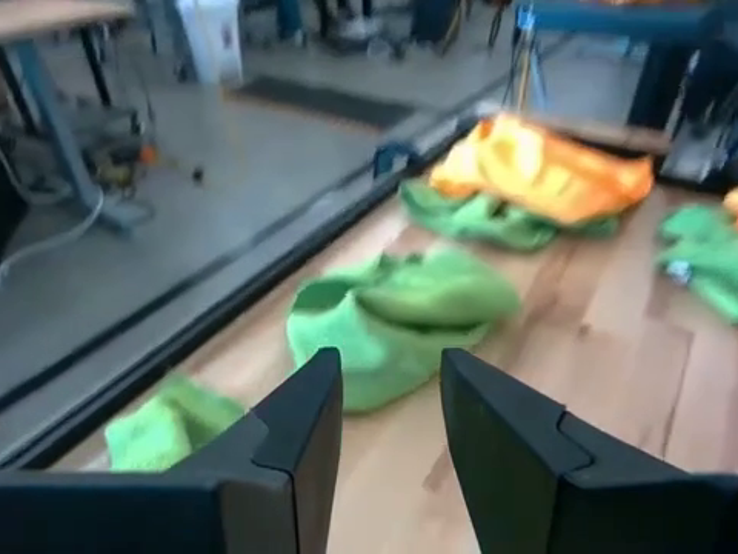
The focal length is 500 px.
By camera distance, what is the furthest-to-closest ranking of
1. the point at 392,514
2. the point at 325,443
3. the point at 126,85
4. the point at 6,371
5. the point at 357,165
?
the point at 126,85, the point at 357,165, the point at 6,371, the point at 392,514, the point at 325,443

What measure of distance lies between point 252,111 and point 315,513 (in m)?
3.688

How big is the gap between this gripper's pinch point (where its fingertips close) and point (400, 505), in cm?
25.7

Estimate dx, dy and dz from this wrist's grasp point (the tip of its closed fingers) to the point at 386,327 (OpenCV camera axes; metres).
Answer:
(0.008, 0.018, 0.270)

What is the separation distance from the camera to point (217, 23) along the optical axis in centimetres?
376.9

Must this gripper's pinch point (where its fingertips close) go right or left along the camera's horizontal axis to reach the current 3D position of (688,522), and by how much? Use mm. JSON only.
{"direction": "right", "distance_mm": 20}

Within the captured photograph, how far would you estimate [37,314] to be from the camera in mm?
1788

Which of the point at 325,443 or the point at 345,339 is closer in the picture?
the point at 325,443

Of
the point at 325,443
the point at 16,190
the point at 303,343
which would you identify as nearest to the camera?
the point at 325,443

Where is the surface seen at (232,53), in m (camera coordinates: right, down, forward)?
(-1.097, -1.801, 3.966)

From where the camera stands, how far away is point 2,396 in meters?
1.485

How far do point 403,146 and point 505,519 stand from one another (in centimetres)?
66.6

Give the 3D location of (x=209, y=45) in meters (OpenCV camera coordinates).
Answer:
(-1.243, -1.806, 3.833)

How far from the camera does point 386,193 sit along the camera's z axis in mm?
647

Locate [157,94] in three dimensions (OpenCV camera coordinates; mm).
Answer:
(-1656, -1427, 3826)

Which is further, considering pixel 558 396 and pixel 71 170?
pixel 71 170

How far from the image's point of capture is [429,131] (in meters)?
3.100

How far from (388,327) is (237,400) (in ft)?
0.452

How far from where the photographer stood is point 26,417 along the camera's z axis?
1420mm

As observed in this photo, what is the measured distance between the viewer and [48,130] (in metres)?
2.113

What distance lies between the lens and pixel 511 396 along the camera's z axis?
82 millimetres

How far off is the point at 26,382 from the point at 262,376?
1.516 meters

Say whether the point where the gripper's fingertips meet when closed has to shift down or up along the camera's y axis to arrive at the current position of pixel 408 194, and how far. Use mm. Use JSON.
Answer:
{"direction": "up", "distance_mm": 121}

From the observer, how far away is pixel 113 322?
1751 mm

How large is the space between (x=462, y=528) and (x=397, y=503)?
0.044 m

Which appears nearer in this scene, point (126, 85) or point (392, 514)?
point (392, 514)

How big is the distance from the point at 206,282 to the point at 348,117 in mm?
1850
